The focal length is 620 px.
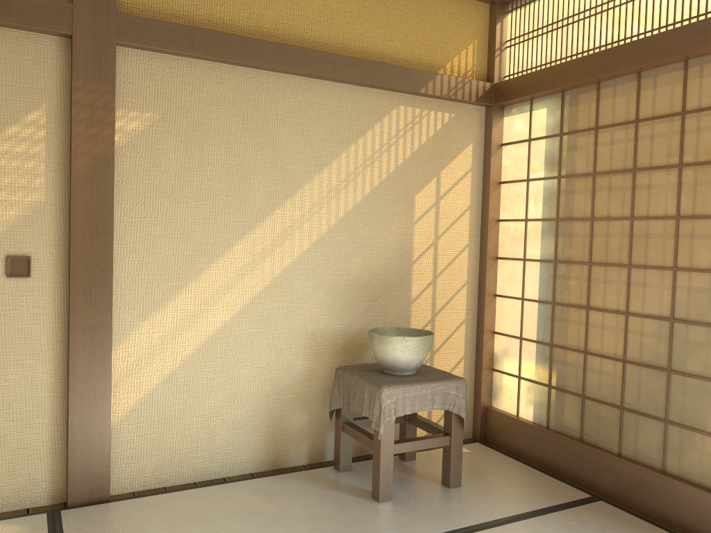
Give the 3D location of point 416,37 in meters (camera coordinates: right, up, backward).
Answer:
(0.38, 1.41, -3.80)

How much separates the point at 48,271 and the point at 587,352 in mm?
2836

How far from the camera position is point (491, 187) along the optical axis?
159 inches

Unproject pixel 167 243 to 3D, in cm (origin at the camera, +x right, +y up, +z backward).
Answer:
(-96, 12, -316)

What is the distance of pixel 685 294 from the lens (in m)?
2.94

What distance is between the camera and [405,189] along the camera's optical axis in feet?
12.5

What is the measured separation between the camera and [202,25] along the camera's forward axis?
3.18 meters

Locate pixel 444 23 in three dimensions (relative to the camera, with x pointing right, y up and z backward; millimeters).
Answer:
(565, 1540, -3896)

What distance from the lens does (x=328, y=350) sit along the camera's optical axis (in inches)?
143

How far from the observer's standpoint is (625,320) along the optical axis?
3227mm

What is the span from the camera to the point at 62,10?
281 centimetres

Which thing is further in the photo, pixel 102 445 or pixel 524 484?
pixel 524 484

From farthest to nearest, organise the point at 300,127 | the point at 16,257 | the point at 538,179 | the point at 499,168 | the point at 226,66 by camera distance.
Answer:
the point at 499,168
the point at 538,179
the point at 300,127
the point at 226,66
the point at 16,257

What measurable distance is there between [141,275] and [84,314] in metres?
0.33

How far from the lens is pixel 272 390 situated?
3477 mm

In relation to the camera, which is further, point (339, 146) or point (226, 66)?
point (339, 146)

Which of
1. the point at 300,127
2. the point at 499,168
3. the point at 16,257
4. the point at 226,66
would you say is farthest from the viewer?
the point at 499,168

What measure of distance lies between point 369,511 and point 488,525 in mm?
567

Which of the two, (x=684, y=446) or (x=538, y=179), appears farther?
(x=538, y=179)

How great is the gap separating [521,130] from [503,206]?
497 mm

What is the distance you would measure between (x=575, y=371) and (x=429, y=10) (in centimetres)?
236

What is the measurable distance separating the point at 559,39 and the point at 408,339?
2004mm

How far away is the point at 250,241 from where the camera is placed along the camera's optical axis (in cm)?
337
